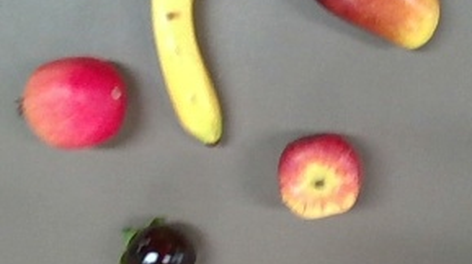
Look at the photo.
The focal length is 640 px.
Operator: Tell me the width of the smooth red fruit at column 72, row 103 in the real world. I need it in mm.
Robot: 80 mm
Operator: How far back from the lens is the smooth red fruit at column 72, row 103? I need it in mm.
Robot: 478 mm
